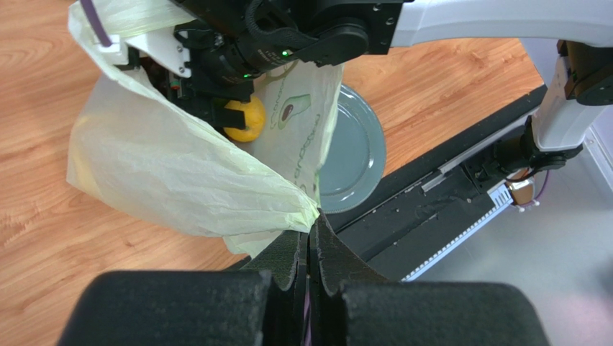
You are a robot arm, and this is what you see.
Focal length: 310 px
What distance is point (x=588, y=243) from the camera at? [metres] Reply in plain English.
From where the picture was taken, point (x=588, y=243) is about 0.639 metres away.
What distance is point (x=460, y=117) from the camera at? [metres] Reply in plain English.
From where the picture was taken, point (x=460, y=117) is about 0.608 metres away.
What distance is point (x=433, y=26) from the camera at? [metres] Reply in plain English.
From where the picture was taken, point (x=433, y=26) is about 0.224 metres away.
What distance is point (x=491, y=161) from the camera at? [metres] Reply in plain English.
From where the picture was taken, point (x=491, y=161) is about 0.585 metres away.
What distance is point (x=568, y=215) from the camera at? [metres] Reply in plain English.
From where the picture was taken, point (x=568, y=215) is about 0.638 metres away.
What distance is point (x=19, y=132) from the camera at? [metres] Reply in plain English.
From where the picture was taken, point (x=19, y=132) is about 0.380 metres away.
